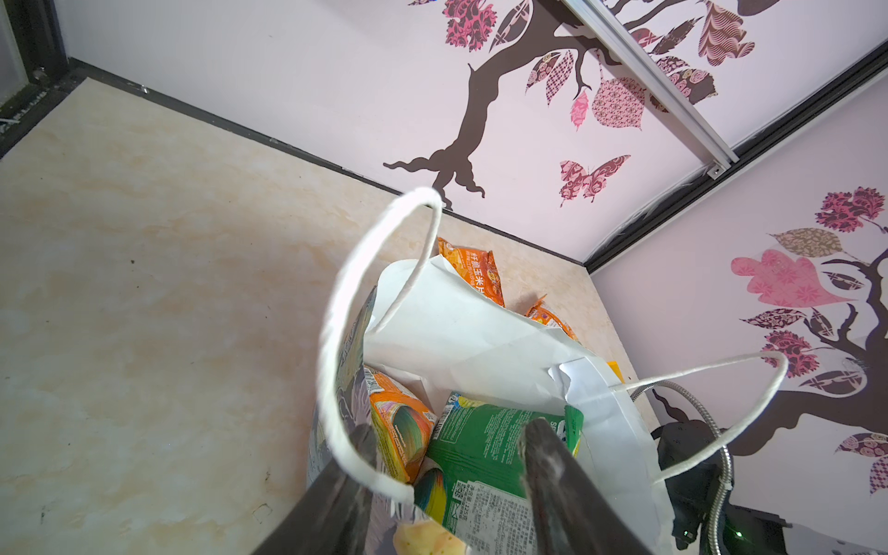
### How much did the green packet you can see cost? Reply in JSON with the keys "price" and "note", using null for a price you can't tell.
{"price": null, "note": "I can't tell what it cost from the photo."}

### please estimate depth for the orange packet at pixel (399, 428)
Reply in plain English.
The estimated depth of the orange packet at pixel (399, 428) from the camera is 26.9 cm.

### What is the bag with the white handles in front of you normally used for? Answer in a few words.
Carrying things

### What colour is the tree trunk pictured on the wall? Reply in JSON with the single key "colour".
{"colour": "brown"}

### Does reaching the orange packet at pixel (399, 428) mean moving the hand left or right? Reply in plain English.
Relative to the gripper, the orange packet at pixel (399, 428) is on the left.

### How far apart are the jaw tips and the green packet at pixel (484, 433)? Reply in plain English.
The gap from the gripper tips to the green packet at pixel (484, 433) is around 20.1 cm.

